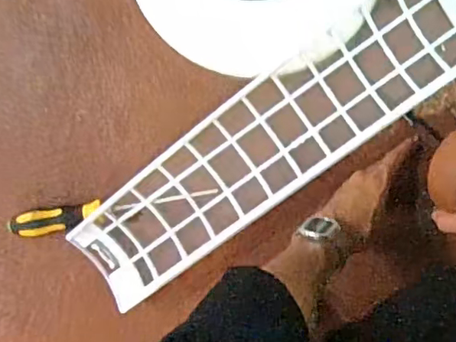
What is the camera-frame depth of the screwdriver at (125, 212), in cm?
64.4
